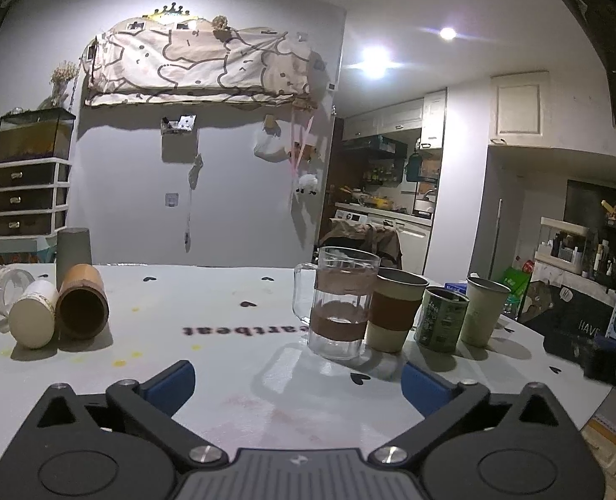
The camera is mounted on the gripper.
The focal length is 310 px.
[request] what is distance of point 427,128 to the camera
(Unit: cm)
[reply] about 221.7 cm
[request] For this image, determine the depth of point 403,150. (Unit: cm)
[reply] about 310.4 cm
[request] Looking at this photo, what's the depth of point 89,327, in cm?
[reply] about 31.6 cm
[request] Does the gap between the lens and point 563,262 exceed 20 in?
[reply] yes
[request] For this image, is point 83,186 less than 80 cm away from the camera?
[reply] no
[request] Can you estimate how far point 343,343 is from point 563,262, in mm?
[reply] about 1591 mm
